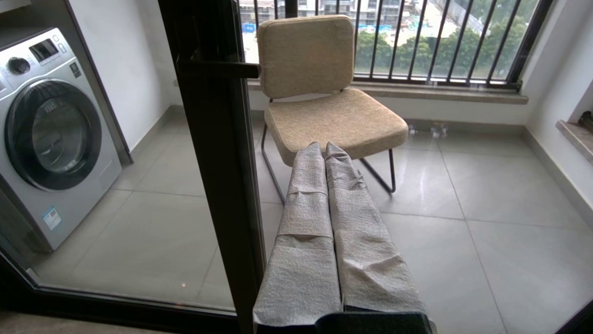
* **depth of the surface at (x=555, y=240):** 1.483 m
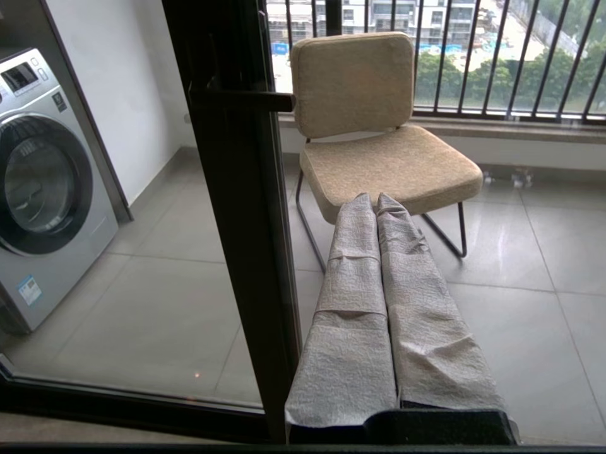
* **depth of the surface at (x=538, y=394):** 1.208 m
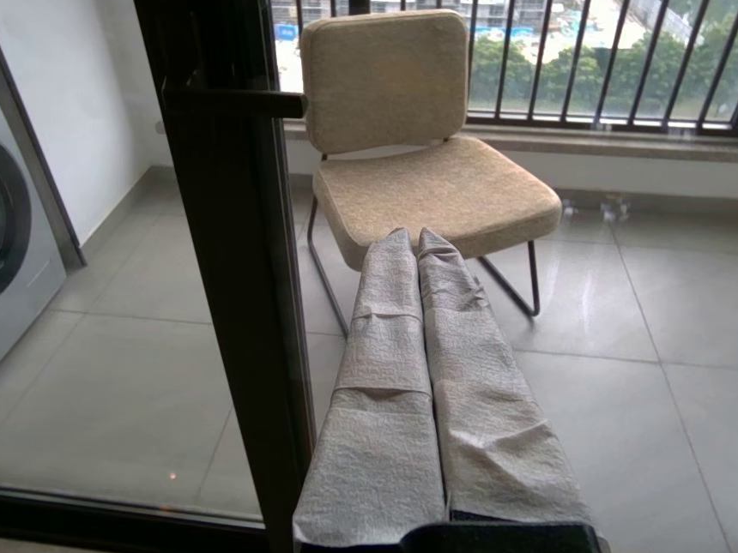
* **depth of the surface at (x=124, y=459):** 1.357 m
